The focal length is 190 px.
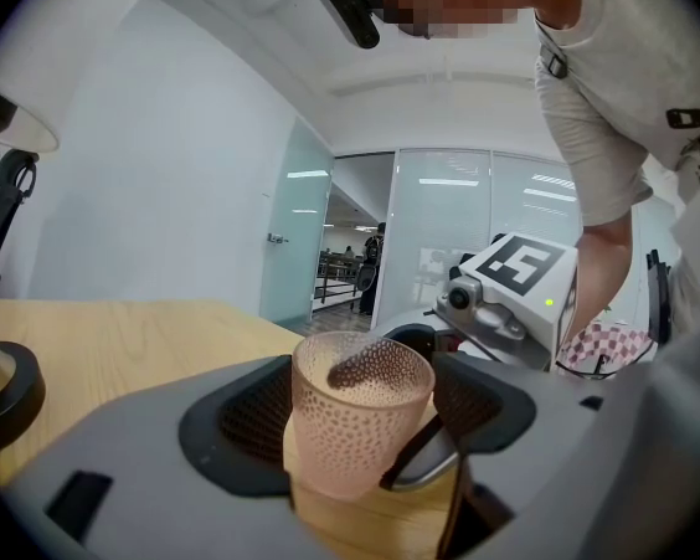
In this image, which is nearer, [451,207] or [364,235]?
[451,207]

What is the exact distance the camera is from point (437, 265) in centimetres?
185.4

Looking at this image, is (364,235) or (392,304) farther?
(364,235)

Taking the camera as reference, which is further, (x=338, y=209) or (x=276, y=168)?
(x=338, y=209)

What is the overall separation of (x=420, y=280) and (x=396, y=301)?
35.4cm

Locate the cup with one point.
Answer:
[363, 415]

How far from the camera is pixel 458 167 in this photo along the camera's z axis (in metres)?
1.66

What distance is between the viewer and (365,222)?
3.83 m

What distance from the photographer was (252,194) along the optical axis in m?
1.47

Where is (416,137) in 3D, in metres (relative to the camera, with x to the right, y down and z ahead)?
(0.788, -1.707, 1.806)

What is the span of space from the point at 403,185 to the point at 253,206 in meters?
1.60

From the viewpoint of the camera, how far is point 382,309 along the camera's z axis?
2.13 meters

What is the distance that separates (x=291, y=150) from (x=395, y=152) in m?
1.21

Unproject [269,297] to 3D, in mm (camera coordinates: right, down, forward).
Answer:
(-816, 183, 1841)

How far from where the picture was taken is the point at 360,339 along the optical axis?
118 millimetres

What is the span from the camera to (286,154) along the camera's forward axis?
168.4cm

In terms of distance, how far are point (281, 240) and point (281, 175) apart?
673 mm

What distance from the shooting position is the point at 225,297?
141.1cm
